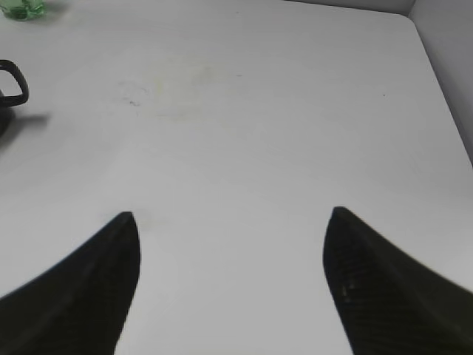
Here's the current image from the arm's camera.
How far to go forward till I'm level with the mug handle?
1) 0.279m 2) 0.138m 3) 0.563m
1
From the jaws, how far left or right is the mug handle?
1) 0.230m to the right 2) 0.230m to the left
2
